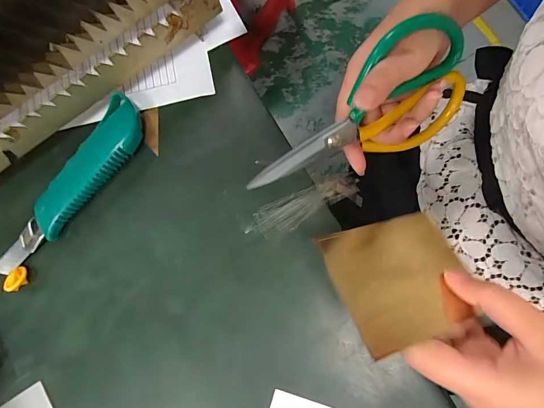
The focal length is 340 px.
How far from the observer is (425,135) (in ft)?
0.951

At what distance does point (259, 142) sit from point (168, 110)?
0.297ft

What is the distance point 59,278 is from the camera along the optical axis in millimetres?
298

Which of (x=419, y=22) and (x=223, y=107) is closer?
(x=419, y=22)

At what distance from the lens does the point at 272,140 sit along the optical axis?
299mm

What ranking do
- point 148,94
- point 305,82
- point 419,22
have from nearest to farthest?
point 419,22 < point 148,94 < point 305,82

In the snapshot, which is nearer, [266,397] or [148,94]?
[266,397]

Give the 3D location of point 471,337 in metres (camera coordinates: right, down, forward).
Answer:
(0.130, 0.087, 0.207)

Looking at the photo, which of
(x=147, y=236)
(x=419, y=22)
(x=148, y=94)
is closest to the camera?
(x=419, y=22)

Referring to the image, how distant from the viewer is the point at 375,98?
0.215 meters

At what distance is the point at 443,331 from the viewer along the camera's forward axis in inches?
11.11

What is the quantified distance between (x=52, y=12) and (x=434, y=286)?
0.385 m

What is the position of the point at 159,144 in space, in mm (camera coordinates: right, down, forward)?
(-99, -53, 311)

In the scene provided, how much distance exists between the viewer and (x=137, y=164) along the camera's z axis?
12.22 inches

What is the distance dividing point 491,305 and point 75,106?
1.111ft

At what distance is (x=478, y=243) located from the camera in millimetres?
315

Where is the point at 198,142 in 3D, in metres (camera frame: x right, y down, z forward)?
(-0.065, -0.055, 0.310)

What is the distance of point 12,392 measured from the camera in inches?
11.25

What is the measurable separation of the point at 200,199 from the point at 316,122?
2.783 ft

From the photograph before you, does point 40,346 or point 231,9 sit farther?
point 231,9

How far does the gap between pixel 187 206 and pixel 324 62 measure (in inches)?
37.90

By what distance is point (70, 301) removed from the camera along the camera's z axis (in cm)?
29.2

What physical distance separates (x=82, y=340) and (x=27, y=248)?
9.2cm
